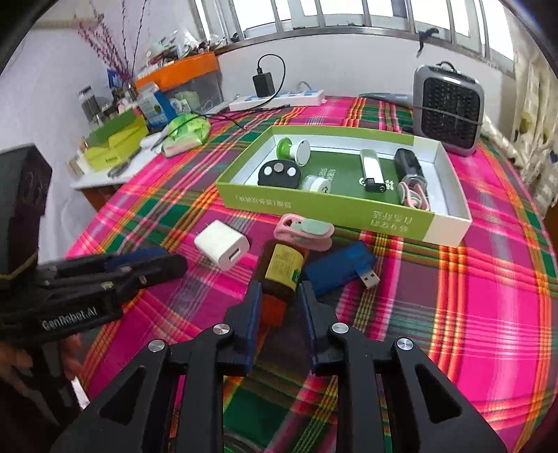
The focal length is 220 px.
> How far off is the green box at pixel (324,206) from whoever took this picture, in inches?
6.7 inches
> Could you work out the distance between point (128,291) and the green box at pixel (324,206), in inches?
6.0 inches
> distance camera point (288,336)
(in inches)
5.2 inches
